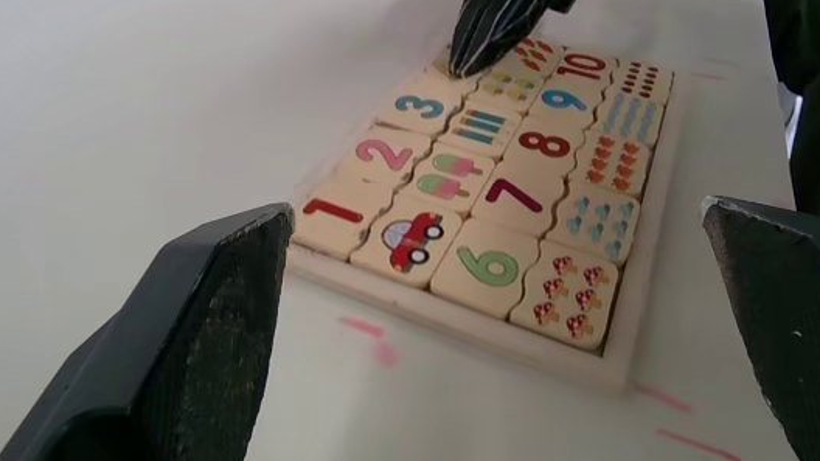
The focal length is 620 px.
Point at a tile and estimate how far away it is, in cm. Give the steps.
Pixel: (489, 258)
Edge pixels: (448, 253), (522, 280)
Apparent span = sqrt((522 - 448)^2 + (280 - 253)^2) = 79 px
Real span ≈ 2.6 cm
Depth = focal length * real span / apparent span = 620 * 2.6 / 79 = 20.4 cm
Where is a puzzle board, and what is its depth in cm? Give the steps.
Pixel: (493, 211)
Edge pixels: (340, 159), (658, 235)
Apparent span = sqrt((658 - 340)^2 + (235 - 159)^2) = 327 px
Real span ≈ 12.4 cm
Depth = focal length * real span / apparent span = 620 * 12.4 / 327 = 23.5 cm
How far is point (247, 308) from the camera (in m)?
0.080
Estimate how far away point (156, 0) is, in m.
0.346
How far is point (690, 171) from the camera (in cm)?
25.6
